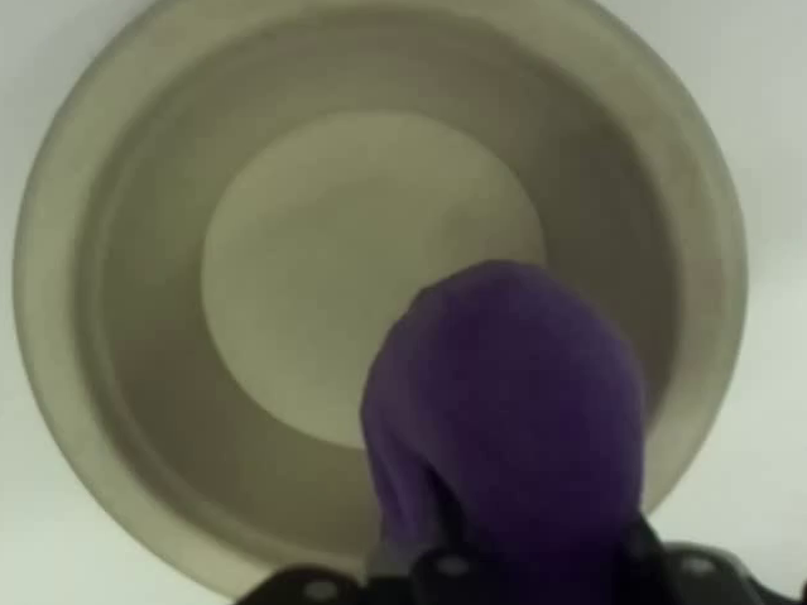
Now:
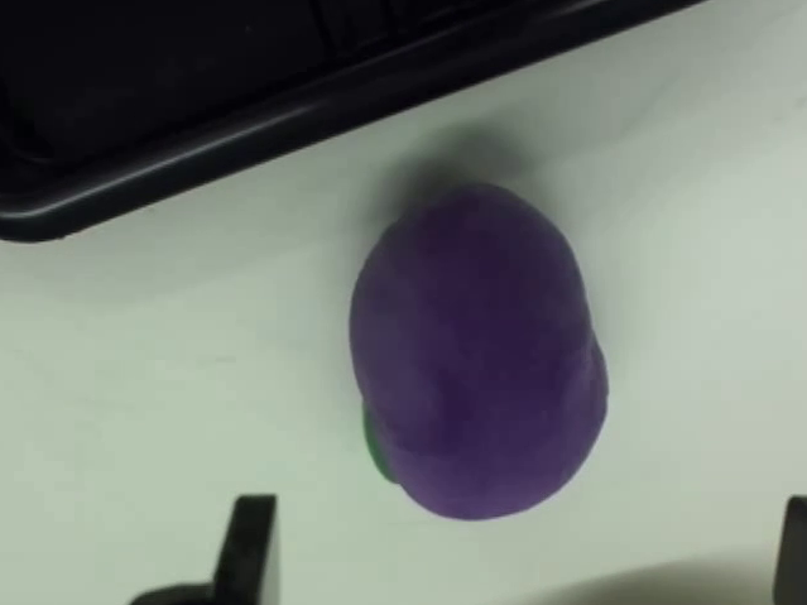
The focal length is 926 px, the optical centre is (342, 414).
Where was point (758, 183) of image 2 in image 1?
out of view
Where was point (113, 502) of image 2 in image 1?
out of view
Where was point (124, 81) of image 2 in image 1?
out of view
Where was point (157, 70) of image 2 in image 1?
out of view
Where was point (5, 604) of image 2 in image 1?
out of view
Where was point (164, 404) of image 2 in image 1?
out of view
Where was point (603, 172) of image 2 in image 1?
out of view
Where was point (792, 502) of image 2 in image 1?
on the gripper
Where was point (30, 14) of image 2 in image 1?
out of view
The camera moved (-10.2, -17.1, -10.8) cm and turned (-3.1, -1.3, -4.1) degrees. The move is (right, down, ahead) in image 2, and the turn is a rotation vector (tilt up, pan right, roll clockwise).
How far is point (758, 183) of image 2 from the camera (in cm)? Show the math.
Match in image 1: out of view, so can't triangulate
Depth: about 24.9 cm
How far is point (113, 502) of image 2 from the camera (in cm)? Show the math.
Match in image 1: out of view, so can't triangulate
Depth: about 32.5 cm
